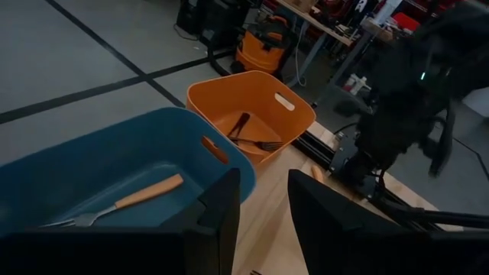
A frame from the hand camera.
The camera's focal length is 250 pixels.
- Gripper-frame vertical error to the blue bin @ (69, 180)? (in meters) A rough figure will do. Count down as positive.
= 0.10
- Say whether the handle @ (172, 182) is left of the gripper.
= yes
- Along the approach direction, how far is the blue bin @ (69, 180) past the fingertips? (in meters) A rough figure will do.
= 0.17
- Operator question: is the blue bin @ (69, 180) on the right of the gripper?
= no
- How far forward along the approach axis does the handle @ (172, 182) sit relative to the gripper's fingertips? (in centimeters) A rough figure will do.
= 27
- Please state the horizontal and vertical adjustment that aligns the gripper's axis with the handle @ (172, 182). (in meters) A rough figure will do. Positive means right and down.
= -0.13, 0.15
